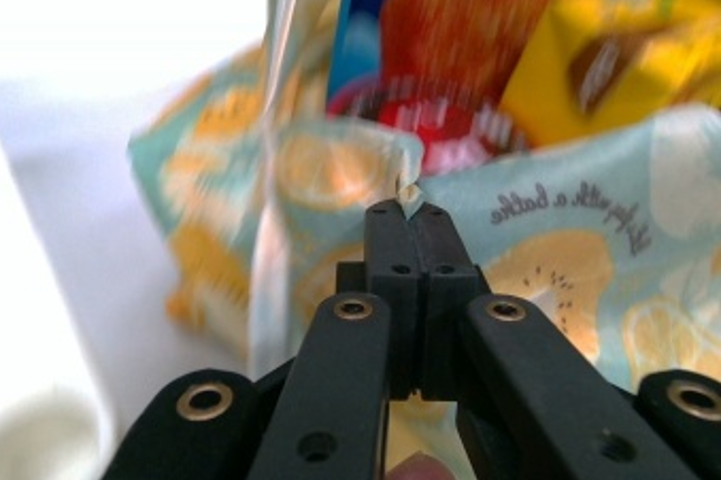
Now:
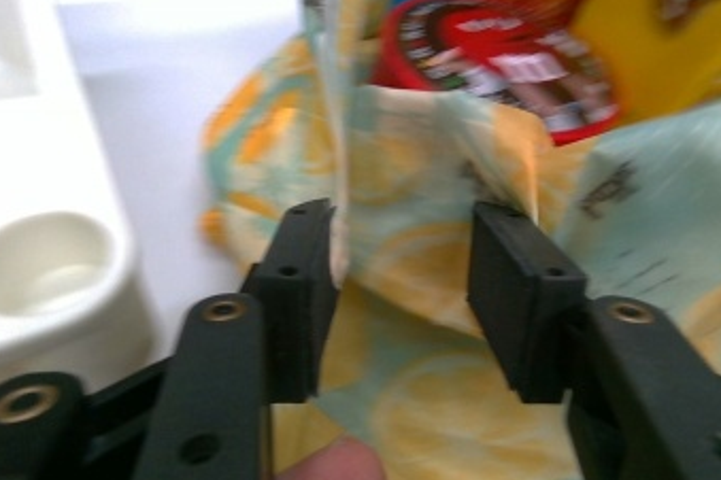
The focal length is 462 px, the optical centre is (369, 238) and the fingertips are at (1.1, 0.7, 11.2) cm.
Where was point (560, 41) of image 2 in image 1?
[486, 121]
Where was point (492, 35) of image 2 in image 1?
[424, 125]
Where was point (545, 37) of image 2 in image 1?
[473, 118]
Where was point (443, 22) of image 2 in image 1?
[382, 109]
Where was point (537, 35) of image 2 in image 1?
[466, 118]
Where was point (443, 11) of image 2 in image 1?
[382, 99]
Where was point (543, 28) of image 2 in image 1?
[471, 108]
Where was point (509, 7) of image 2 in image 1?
[439, 84]
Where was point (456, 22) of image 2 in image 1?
[393, 111]
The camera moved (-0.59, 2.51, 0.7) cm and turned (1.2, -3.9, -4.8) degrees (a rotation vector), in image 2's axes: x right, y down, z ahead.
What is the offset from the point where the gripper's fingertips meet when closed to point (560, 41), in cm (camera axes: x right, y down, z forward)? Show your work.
In image 1: (486, 121)
Lens distortion: small
Without the rotation = (486, 121) rotated by (-1.2, 3.9, 4.8) degrees = (529, 141)
Disparity in y = 141 - 41 = 100 px
Pixels from centre = 141 - 238 = -97 px
Depth = (focal length * move down - pixels from centre * move ahead) / disparity = (462 * 2.51 - (-97) * 0.7) / 100 = (1159.62 - (-67.9)) / 100 = 1227.52 / 100 = 12.3 cm
Right of the camera = (x - centre x) * depth / focal length = (560 - 369) * 12.3 / 462 = 5.1 cm
Down from the camera = (y - centre y) * depth / focal length = (41 - 238) * 12.3 / 462 = -5.2 cm
Offset = (right, down, depth) - fingertips = (5.1, -5.2, 12.3) - (1.1, 0.7, 11.2) = (4.0, -5.9, 1.1) cm
Between the fingers? no
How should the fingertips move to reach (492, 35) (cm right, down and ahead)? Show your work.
In image 1: (424, 125)
Lens distortion: small
Without the rotation = (424, 125) rotated by (-1.2, 3.9, 4.8) degrees = (465, 140)
Disparity in y = 140 - 35 = 105 px
Pixels from centre = 140 - 238 = -98 px
Depth = (focal length * move down - pixels from centre * move ahead) / disparity = (462 * 2.51 - (-98) * 0.7) / 105 = (1159.62 - (-68.6)) / 105 = 1228.22 / 105 = 11.7 cm
Right of the camera = (x - centre x) * depth / focal length = (492 - 369) * 11.7 / 462 = 3.1 cm
Down from the camera = (y - centre y) * depth / focal length = (35 - 238) * 11.7 / 462 = -5.1 cm
Offset = (right, down, depth) - fingertips = (3.1, -5.1, 11.7) - (1.1, 0.7, 11.2) = (2.0, -5.8, 0.5) cm
Between the fingers? no
